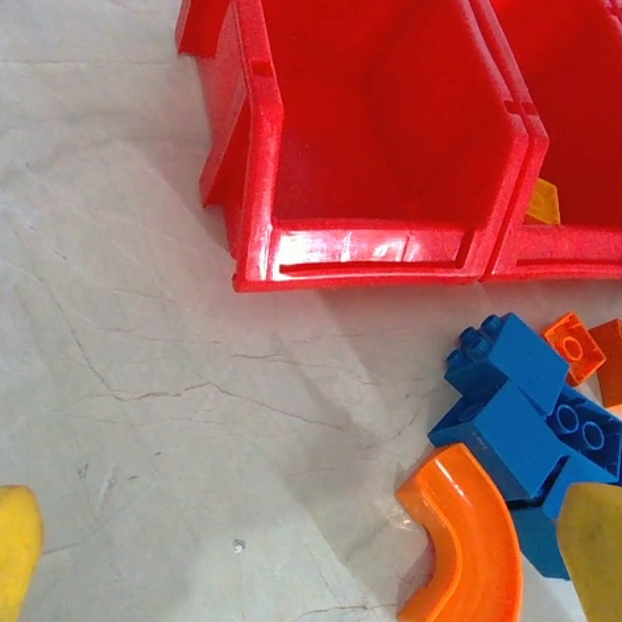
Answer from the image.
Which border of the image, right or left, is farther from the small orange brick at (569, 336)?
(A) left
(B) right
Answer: (A) left
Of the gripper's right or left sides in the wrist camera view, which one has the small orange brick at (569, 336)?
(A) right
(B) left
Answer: (A) right
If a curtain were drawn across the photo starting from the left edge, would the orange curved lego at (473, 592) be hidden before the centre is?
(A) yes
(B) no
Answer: (B) no
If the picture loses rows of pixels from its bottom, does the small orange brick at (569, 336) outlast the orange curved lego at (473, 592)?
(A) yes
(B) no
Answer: (A) yes
